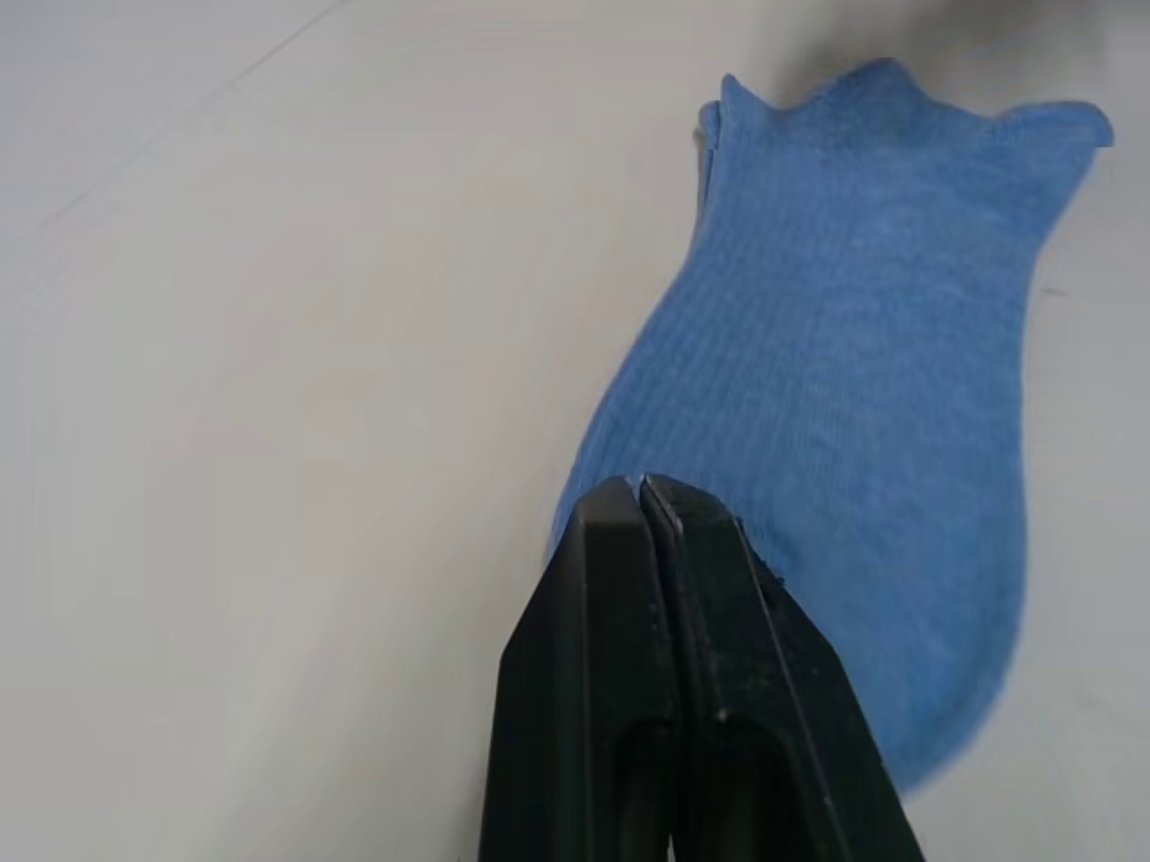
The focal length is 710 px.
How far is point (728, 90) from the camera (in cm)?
21.0
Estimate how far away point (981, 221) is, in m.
0.168
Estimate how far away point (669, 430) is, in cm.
13.4
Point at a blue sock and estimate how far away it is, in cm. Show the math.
Position in the image: (820, 376)
Endpoints: (624, 365), (1019, 452)
Span in the image = √((1019 - 624)² + (452 - 365)²) = 404 px
Physical span ≈ 7.8 cm
Distance from the camera = focal length · physical span / span in the image = 710 · 7.8 / 404 = 13.7 cm
